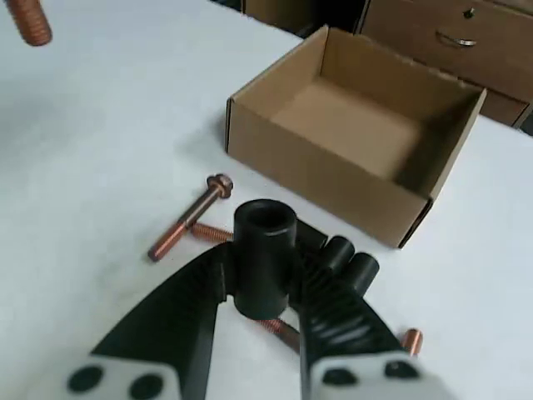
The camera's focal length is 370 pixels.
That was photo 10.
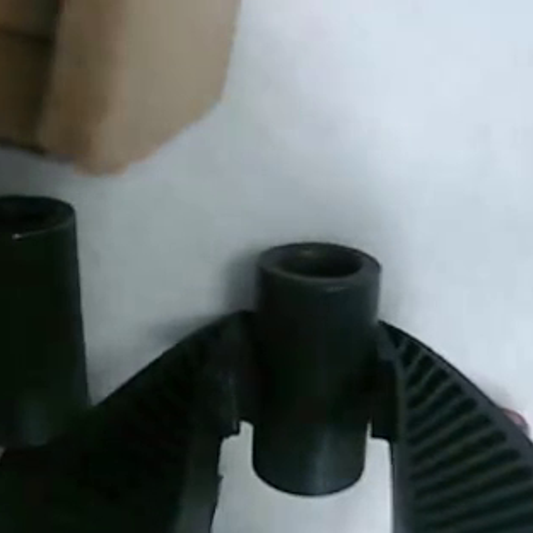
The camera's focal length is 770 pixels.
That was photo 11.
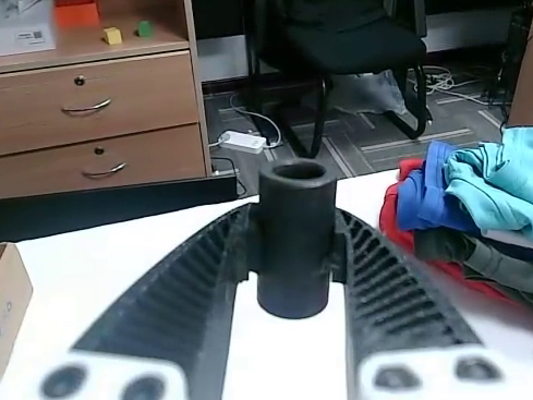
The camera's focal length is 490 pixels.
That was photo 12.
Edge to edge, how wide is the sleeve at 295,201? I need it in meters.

0.019

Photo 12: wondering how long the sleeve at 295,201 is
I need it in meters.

0.042

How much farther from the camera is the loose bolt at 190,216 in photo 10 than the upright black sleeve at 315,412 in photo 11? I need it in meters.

0.125

